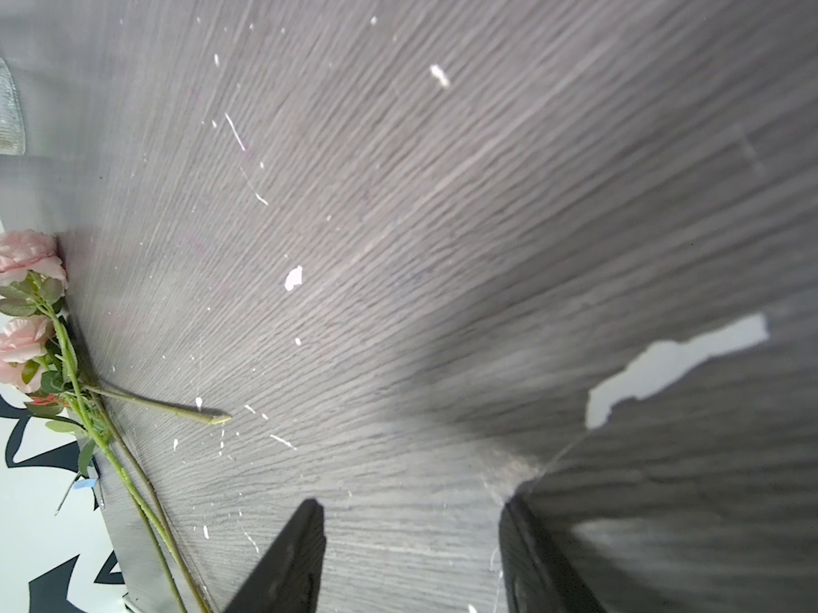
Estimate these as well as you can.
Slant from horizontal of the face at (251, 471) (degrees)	0 deg
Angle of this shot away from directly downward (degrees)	43 deg
